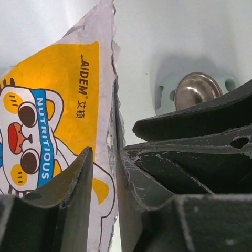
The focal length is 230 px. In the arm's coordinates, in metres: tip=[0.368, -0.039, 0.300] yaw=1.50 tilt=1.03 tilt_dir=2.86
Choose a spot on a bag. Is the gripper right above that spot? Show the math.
Bag: at (49, 120)
Where the gripper would land: (52, 152)
Offset right in the picture ≈ -0.027 m
Offset up in the picture ≈ 0.031 m
Picture right, in the arm's axes = (cos(yaw), sin(yaw)) = (cos(1.50), sin(1.50)) = (0.071, 0.997)
Picture up, in the arm's axes = (-sin(yaw), cos(yaw)) = (-0.997, 0.071)
Move = offset right × picture right + offset up × picture up = -0.027 × (0.071, 0.997) + 0.031 × (-0.997, 0.071) = (-0.033, -0.025) m
Target = tip + move = (0.368, -0.039) + (-0.033, -0.025) = (0.335, -0.064) m
Distance to move = √((-0.033)² + (-0.025)²) = 0.041 m
Lined up (within 0.02 m)? 0.041 ≥ 0.02, so no
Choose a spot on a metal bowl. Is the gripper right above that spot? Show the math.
Metal bowl: at (196, 89)
Where the gripper would land: (52, 152)
Offset right in the picture ≈ 0.323 m
Offset up in the picture ≈ 0.143 m
Picture right, in the arm's axes = (cos(yaw), sin(yaw)) = (cos(1.50), sin(1.50)) = (0.071, 0.997)
Picture up, in the arm's axes = (-sin(yaw), cos(yaw)) = (-0.997, 0.071)
Move = offset right × picture right + offset up × picture up = 0.323 × (0.071, 0.997) + 0.143 × (-0.997, 0.071) = (-0.120, 0.332) m
Target = tip + move = (0.368, -0.039) + (-0.120, 0.332) = (0.248, 0.293) m
Distance to move = √((-0.120)² + 0.332²) = 0.353 m
Lined up (within 0.02 m)? 0.353 ≥ 0.02, so no
